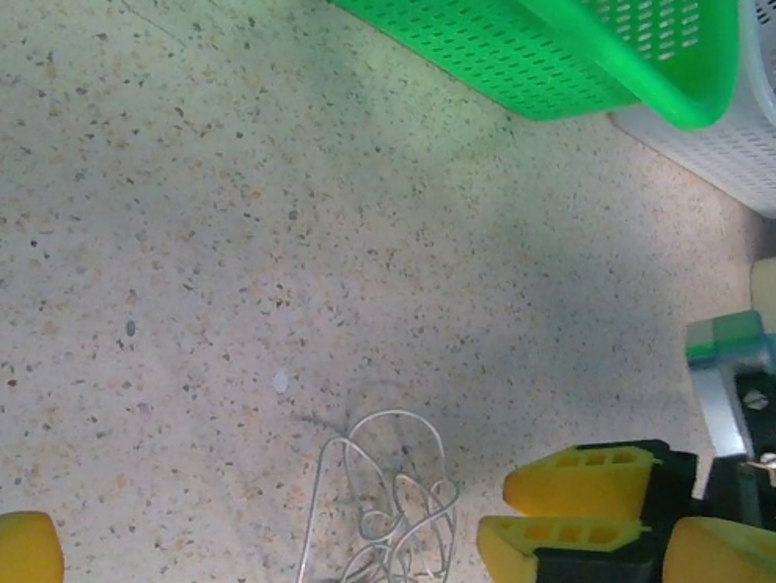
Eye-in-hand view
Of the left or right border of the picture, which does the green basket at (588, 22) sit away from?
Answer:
left
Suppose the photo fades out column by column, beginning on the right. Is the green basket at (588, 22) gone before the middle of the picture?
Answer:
yes
